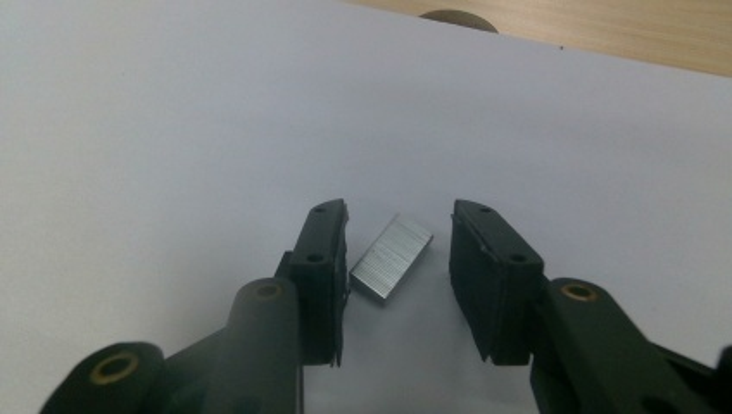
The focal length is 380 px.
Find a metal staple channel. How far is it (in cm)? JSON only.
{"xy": [380, 269], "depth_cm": 10.7}
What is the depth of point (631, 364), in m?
0.048
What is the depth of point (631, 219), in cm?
12.1
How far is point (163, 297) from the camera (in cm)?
10.6
